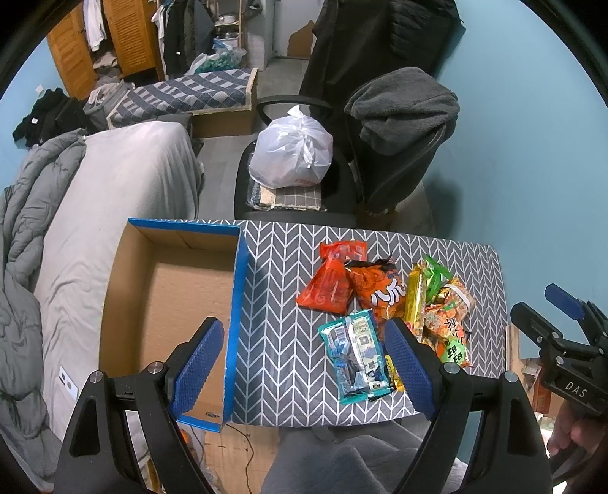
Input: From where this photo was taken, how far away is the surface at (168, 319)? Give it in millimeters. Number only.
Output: 374
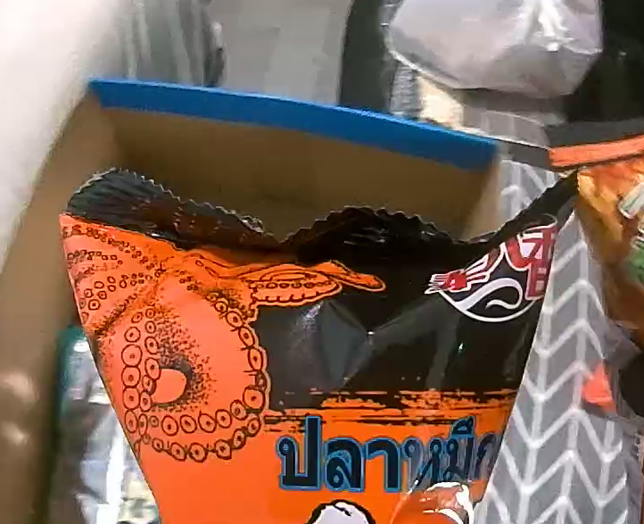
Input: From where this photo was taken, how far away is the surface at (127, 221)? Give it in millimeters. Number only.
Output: 90
